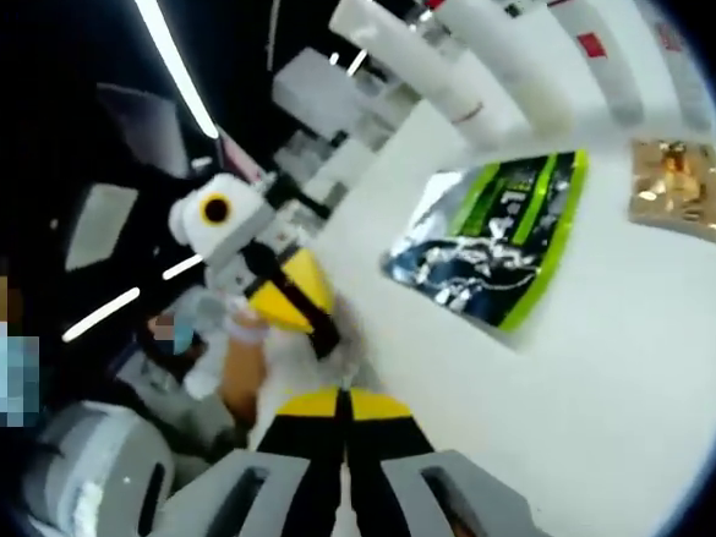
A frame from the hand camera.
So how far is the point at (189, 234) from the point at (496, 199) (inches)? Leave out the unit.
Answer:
9.4
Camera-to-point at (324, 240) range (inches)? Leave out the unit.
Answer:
19.9
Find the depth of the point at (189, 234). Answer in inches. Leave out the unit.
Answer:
7.4
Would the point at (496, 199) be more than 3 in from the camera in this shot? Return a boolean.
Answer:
true
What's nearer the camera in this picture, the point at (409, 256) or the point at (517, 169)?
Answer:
point at (517, 169)
